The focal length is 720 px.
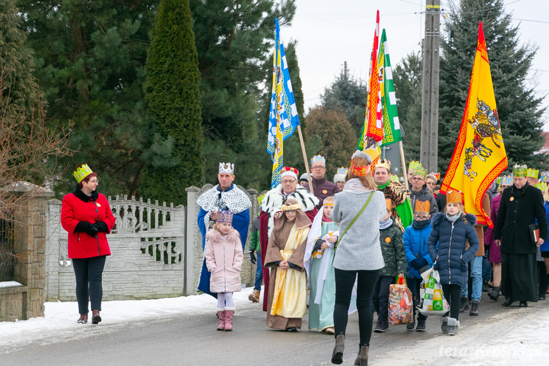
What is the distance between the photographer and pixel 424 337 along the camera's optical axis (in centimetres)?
842

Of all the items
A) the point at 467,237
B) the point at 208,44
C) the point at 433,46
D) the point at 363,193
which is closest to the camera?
the point at 363,193

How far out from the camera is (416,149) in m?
28.1

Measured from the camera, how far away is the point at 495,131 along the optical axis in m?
11.9

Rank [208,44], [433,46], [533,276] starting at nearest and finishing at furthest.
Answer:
[533,276] < [433,46] < [208,44]

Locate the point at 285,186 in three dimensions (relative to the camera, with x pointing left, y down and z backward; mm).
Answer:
(-144, 42, -9562)

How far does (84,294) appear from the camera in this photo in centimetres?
909

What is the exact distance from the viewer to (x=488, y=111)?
1209 centimetres

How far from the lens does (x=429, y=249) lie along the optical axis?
881 centimetres

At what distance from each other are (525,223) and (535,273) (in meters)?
0.93

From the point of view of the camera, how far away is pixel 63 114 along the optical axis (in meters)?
17.8

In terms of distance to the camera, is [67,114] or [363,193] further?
[67,114]

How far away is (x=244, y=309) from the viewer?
423 inches

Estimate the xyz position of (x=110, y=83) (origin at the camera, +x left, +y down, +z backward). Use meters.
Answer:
(4.12, -2.51, -18.05)

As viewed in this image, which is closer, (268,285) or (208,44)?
(268,285)

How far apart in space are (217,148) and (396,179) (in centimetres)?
793

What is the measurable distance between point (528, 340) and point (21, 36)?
1033 cm

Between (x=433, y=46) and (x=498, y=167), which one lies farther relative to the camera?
(x=433, y=46)

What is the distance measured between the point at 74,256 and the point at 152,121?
7802mm

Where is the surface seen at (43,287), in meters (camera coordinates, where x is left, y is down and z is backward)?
(3.04, 1.37, -9.48)

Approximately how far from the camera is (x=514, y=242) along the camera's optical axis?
37.4ft

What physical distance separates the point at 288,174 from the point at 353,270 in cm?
304

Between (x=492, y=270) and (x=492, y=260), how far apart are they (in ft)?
1.82
